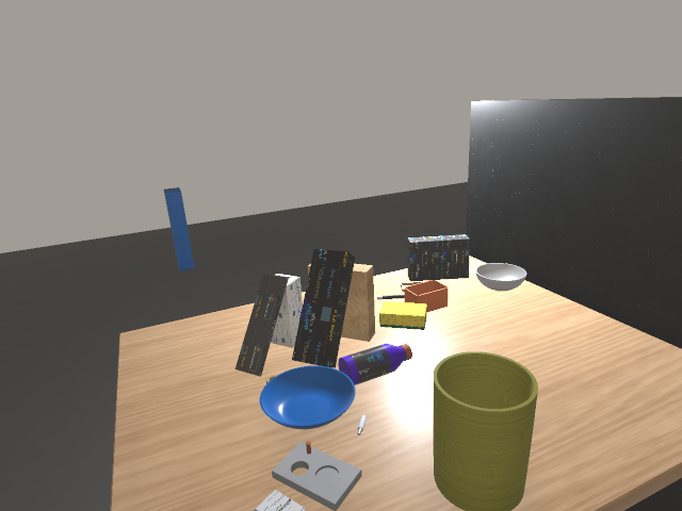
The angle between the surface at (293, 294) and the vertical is 0°.
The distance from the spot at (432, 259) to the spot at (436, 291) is 7.1 inches.
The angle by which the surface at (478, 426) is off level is 90°.
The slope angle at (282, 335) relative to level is 90°.
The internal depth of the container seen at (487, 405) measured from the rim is 6.1 inches.
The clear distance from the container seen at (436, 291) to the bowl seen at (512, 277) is 4.6 inches.
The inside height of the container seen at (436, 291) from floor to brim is 1.9 inches.
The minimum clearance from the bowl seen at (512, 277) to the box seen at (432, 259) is 1.2 inches.
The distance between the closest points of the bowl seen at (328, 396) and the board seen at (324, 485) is 0.7 inches.
